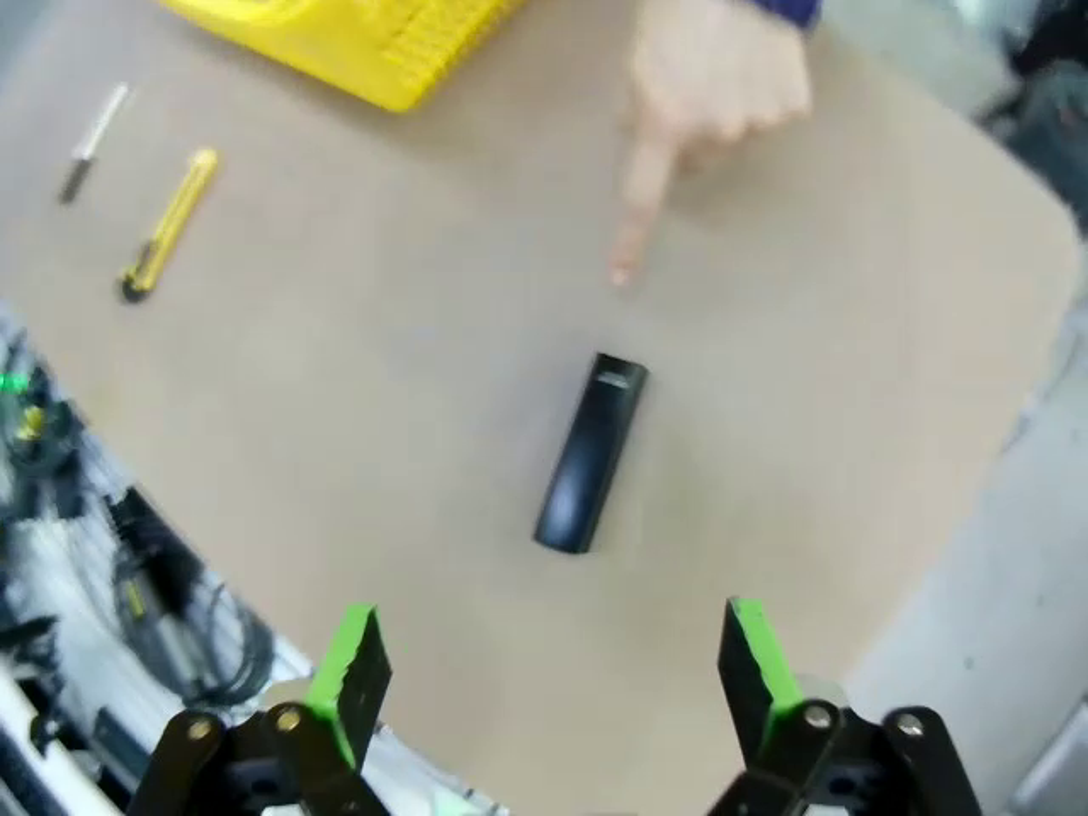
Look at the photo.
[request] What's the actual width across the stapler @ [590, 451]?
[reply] 1.2 inches
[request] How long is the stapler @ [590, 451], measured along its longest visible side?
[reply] 4.4 inches
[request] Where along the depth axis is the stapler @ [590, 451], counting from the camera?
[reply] 13.0 inches
